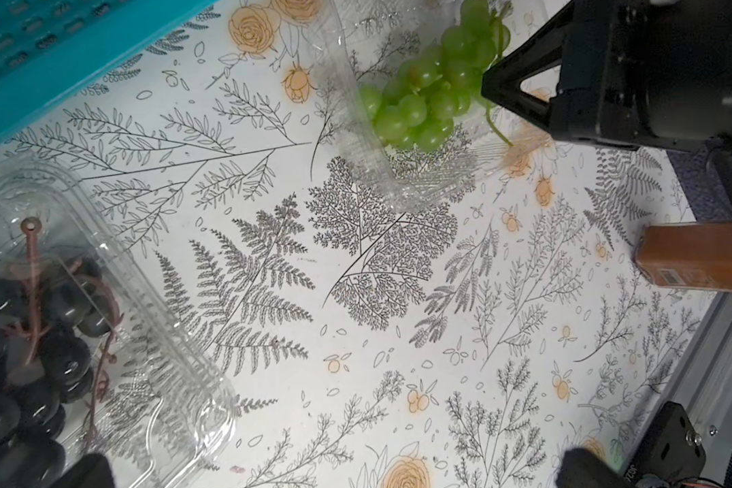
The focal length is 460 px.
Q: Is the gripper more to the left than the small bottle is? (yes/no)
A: Yes.
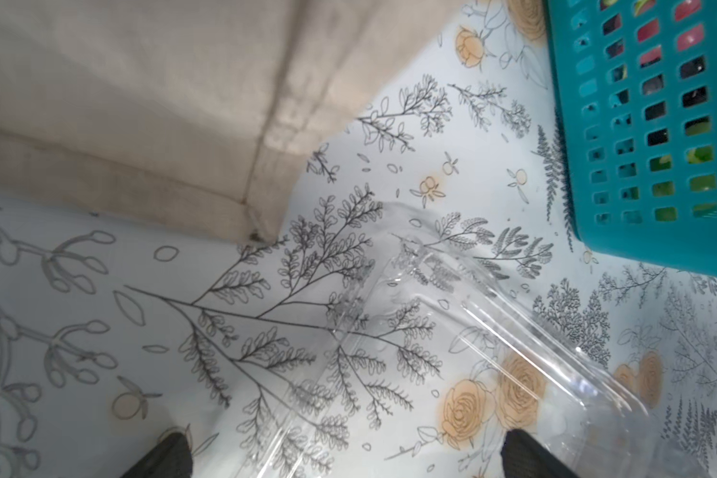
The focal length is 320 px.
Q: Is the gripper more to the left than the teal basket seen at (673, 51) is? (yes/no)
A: Yes.
